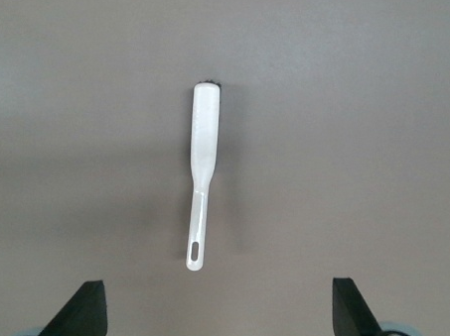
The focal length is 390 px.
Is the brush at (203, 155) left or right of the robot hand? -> left
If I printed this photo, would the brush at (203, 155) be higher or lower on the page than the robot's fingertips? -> higher
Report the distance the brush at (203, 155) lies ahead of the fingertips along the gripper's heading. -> 16.3 inches
